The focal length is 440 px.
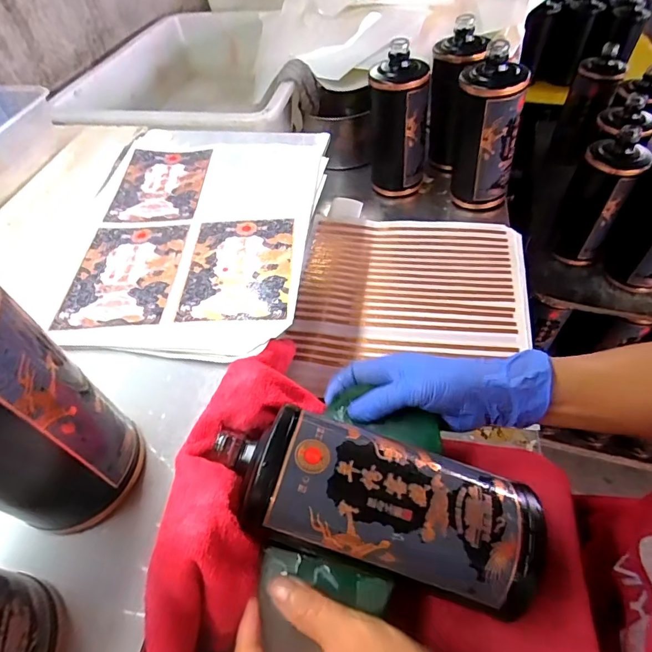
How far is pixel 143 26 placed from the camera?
926 millimetres

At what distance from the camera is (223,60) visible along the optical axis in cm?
96.8

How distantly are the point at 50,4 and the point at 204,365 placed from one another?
2.464 ft

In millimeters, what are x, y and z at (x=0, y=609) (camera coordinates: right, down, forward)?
(-147, 128, 197)

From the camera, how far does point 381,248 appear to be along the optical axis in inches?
23.16

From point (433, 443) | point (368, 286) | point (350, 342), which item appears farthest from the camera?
point (368, 286)

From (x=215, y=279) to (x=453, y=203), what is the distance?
1.302ft

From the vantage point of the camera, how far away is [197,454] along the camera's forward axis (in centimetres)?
27.3

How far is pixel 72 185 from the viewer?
0.510 m

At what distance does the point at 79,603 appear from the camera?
246mm

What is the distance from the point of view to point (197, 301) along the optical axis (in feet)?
1.225

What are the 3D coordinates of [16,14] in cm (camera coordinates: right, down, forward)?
(-45.3, -45.7, 63.9)

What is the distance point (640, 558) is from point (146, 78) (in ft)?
3.350

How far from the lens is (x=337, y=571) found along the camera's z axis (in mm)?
260

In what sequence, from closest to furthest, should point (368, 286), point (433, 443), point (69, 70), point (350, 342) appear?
1. point (433, 443)
2. point (350, 342)
3. point (368, 286)
4. point (69, 70)

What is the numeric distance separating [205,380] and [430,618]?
0.720 ft

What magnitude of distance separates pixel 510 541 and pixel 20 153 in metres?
0.651

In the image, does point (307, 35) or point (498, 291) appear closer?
point (498, 291)

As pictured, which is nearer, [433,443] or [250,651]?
[250,651]

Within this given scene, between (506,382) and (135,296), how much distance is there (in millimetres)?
313

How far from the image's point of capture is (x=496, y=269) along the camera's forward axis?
1.768 ft

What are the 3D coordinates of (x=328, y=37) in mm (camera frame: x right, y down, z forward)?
(5, -548, 828)

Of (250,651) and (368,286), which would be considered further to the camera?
(368,286)
